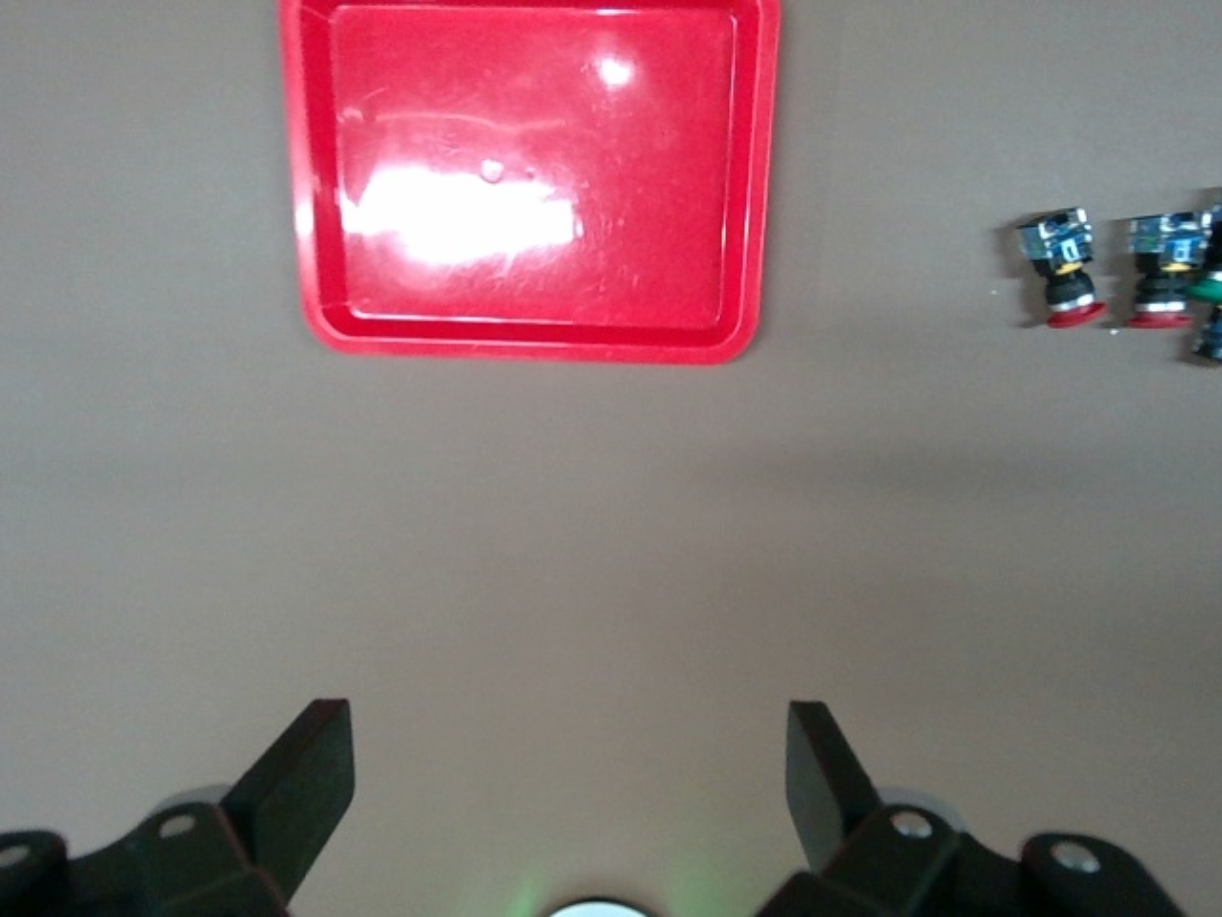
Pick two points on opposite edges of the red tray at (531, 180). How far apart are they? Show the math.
Real size ≈ 32.9 cm
Edges: (294, 181), (766, 181)
Size in the image = 766 - 294 = 472 px
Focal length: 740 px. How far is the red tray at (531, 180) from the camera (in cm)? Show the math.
Depth = focal length · real size / size in the image = 740 · 32.9 / 472 = 51.6 cm
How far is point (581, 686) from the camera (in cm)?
63.9
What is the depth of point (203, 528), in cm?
61.7
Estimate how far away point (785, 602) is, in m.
0.610
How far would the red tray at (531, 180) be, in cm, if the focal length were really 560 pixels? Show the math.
Depth = focal length · real size / size in the image = 560 · 32.9 / 472 = 39.0 cm
